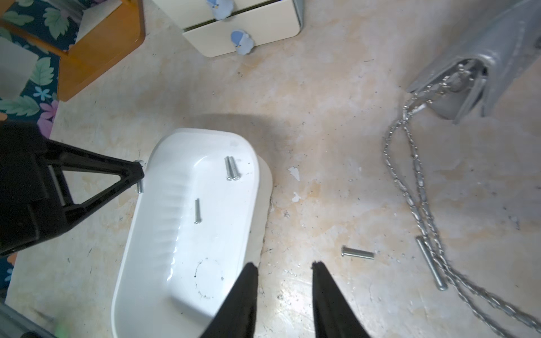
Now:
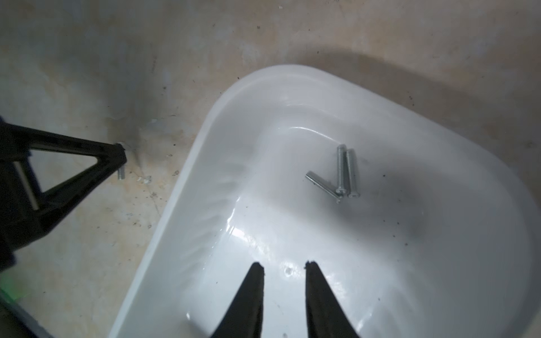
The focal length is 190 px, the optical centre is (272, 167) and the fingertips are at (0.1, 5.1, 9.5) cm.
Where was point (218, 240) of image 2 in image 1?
[179, 236]
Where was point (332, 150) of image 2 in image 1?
[223, 161]
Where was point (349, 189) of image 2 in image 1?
[232, 176]
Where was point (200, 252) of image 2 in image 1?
[169, 244]
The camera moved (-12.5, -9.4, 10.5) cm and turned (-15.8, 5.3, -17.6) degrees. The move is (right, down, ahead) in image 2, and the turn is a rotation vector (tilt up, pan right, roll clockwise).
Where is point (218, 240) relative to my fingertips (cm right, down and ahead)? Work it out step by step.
Match in image 1: (179, 236)
Lens distortion: small
Corrected for the turn = (179, 236) rotated by (15.8, -5.3, 17.6) degrees = (151, 150)
Disparity in y = 150 - 240 = -90 px
Pixels from centre = 150 - 167 = -17 px
Depth = (focal length * move down - pixels from centre * move ahead) / disparity = (190 * (-9.4) - (-17) * 10.5) / (-90) = (-1786 - (-178.5)) / (-90) = -1607.5 / (-90) = 17.9 cm
Right of the camera ~ -5.2 cm
Down from the camera ~ 6.5 cm
From the fingertips = (right, down, depth) - fingertips = (-5.2, 6.5, 17.9) - (0.1, 5.1, 9.5) = (-5.3, 1.4, 8.4) cm
Between the fingers? no
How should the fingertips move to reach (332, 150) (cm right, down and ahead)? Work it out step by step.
Match in image 1: (223, 161)
Lens distortion: small
Corrected for the turn = (223, 161) rotated by (15.8, -5.3, 17.6) degrees = (213, 87)
Disparity in x = 213 - 332 = -119 px
Pixels from centre = 213 - 272 = -59 px
Depth = (focal length * move right - pixels from centre * move ahead) / disparity = (190 * (-12.5) - (-59) * 10.5) / (-119) = (-2375 - (-619.5)) / (-119) = -1755.5 / (-119) = 14.8 cm
Right of the camera = (x - centre x) * depth / focal length = (332 - 272) * 14.8 / 190 = 4.7 cm
Down from the camera = (y - centre y) * depth / focal length = (150 - 167) * 14.8 / 190 = -1.3 cm
From the fingertips = (right, down, depth) - fingertips = (4.7, -1.3, 14.8) - (0.1, 5.1, 9.5) = (4.6, -6.4, 5.3) cm
Between the fingers? no
